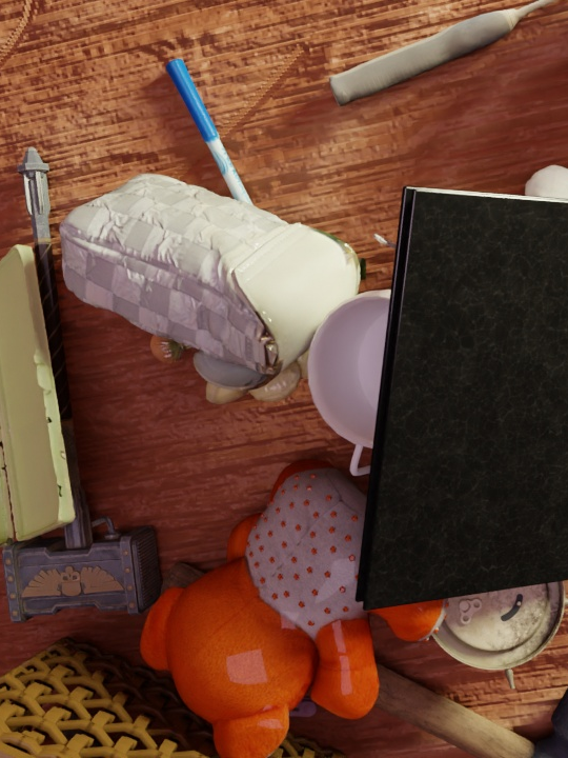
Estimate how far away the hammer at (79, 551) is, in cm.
66.9
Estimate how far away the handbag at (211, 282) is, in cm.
61.4
